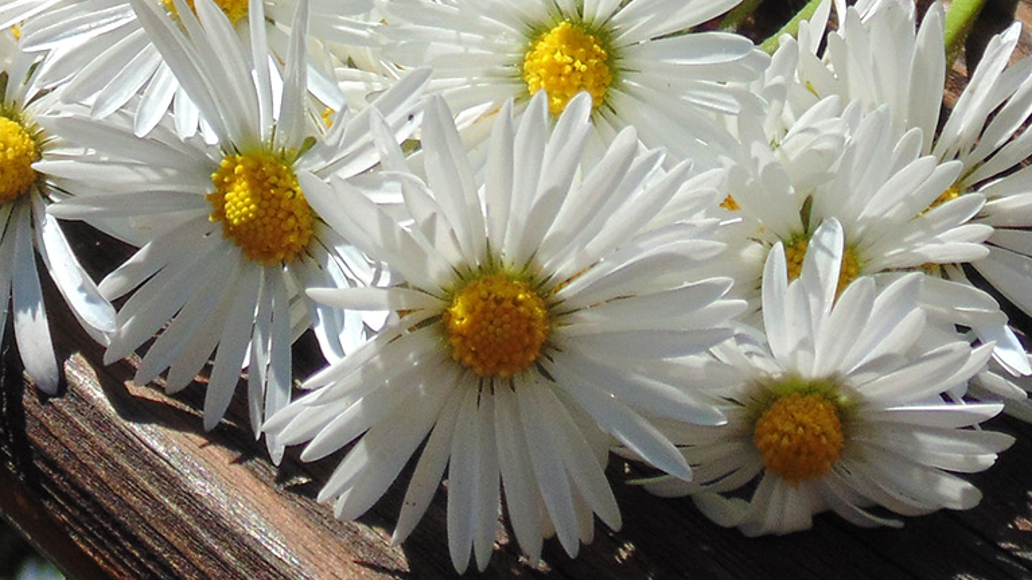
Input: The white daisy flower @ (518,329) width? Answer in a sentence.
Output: It measures about 2.7 cm.
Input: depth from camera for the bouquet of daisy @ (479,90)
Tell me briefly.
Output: Estimated at 12.5 cm.
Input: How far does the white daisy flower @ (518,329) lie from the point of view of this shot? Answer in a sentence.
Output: It's 11.9 cm away.
